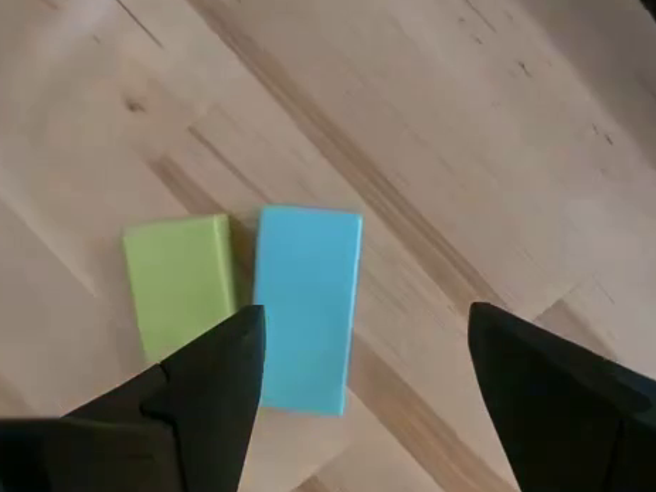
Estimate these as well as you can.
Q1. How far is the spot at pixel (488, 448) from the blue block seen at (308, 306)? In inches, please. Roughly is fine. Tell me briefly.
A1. It comes to 3 inches.

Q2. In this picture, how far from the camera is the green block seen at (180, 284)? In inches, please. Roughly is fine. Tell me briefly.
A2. 5 inches, roughly.

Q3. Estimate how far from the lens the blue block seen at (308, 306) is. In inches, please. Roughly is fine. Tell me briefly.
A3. 5 inches.

